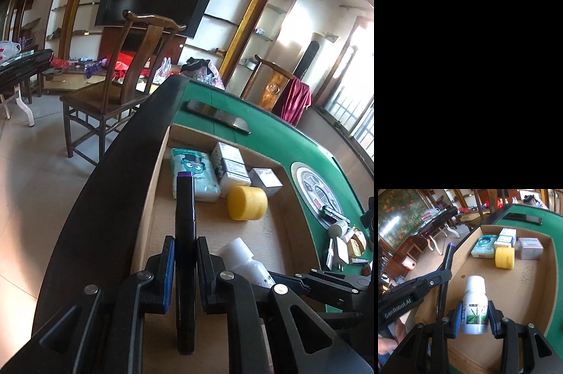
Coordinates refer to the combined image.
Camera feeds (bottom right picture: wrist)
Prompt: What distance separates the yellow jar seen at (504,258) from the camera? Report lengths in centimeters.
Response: 12.7 centimeters

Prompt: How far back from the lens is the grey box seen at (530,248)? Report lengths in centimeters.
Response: 12.2 centimeters

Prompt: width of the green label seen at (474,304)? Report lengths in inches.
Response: 1.1 inches

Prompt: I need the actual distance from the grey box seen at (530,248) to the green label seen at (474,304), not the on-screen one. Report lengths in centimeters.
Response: 13.1 centimeters

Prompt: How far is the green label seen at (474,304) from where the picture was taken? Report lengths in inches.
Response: 3.7 inches

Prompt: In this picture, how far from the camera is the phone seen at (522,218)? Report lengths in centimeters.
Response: 22.7 centimeters

